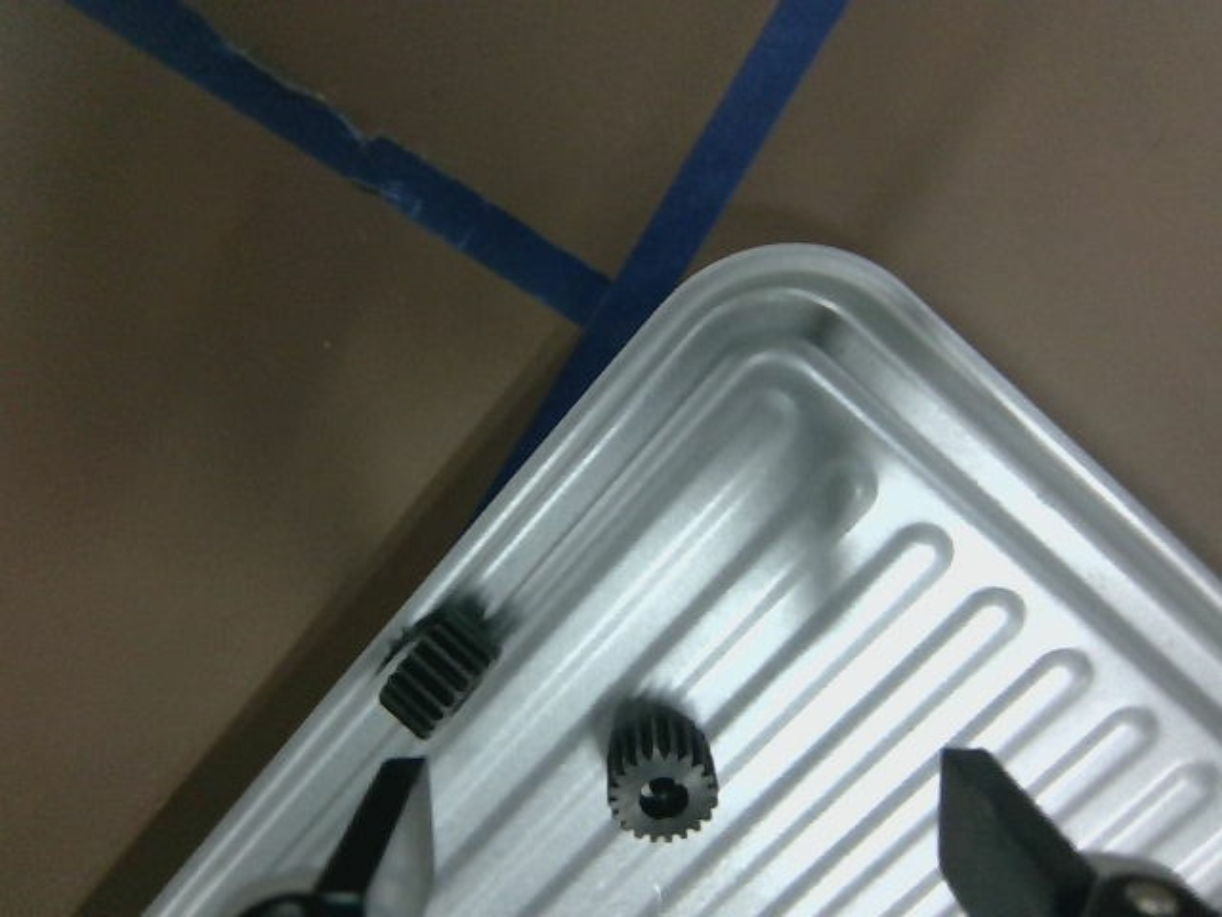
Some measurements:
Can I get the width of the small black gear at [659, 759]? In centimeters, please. About 2.0cm, judging by the image.
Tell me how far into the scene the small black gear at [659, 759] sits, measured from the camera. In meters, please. Roughly 0.168m.
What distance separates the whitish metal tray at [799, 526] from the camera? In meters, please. The camera is 0.169m from the whitish metal tray at [799, 526].
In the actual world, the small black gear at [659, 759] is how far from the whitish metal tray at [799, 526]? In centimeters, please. Around 5.1cm.
